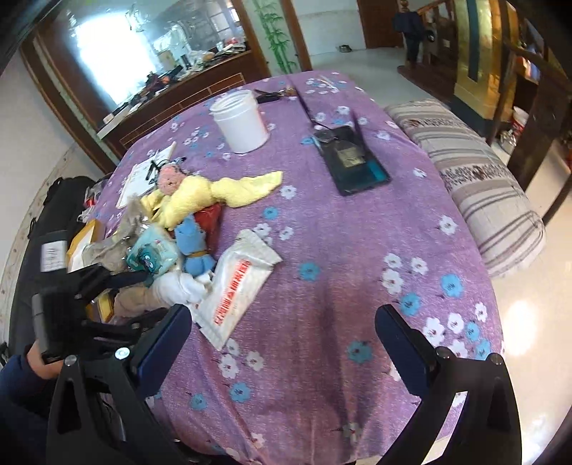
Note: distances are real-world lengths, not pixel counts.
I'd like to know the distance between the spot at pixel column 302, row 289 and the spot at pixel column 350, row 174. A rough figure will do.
172 mm
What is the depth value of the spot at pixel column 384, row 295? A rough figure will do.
197 mm
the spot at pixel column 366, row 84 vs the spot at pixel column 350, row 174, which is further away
The spot at pixel column 366, row 84
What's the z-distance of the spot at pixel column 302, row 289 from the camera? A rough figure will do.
228 mm
